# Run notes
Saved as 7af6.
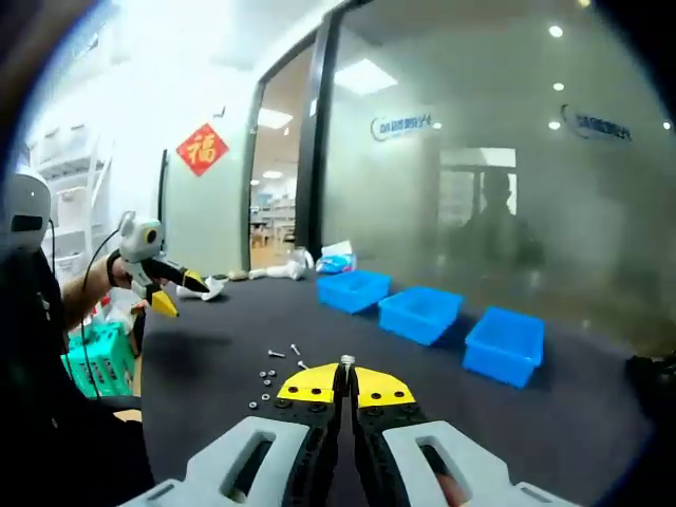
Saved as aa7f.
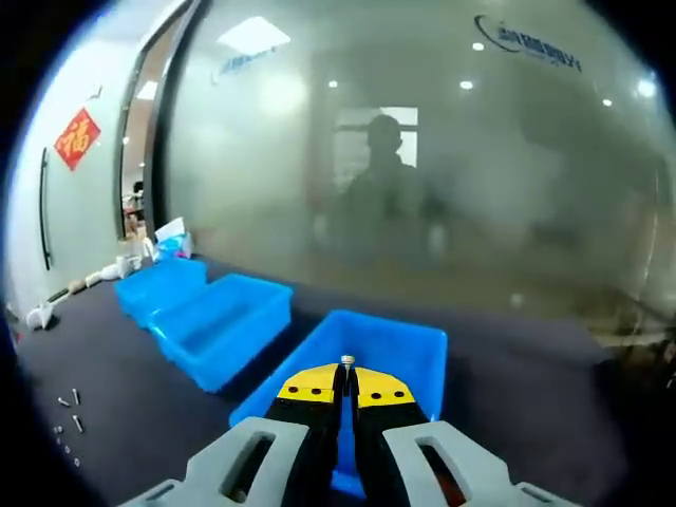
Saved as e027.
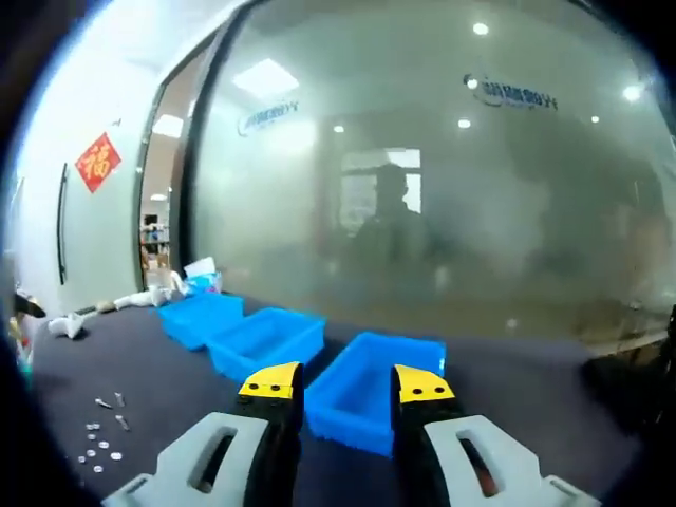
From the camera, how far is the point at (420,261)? It's about 42.1 centimetres away.
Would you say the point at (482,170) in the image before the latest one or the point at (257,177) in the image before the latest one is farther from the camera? The point at (257,177) in the image before the latest one lies farther out.
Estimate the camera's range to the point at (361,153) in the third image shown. Maybe 43.3 centimetres.
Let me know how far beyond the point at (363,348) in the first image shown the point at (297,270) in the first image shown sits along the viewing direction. Approximately 35.1 centimetres.
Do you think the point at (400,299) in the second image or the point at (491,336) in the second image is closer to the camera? The point at (491,336) in the second image is closer to the camera.
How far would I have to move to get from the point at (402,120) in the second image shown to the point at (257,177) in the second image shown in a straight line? They're about 30.3 centimetres apart.
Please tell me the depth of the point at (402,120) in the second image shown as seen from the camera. I'd say 29.1 centimetres.
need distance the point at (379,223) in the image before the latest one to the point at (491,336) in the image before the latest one Straight line: 24.9 centimetres.
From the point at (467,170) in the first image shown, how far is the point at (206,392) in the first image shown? Estimated: 71.2 centimetres.
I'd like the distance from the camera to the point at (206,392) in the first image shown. Looks like 19.6 centimetres.
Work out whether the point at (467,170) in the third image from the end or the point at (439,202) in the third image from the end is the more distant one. The point at (439,202) in the third image from the end is the more distant one.
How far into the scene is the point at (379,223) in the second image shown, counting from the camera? 35.7 centimetres or so.
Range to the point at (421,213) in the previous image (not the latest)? Depth: 32.8 centimetres.
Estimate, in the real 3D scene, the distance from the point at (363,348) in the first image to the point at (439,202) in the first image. Straight line: 45.9 centimetres.
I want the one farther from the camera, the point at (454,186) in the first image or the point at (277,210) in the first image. The point at (277,210) in the first image is the farther one.
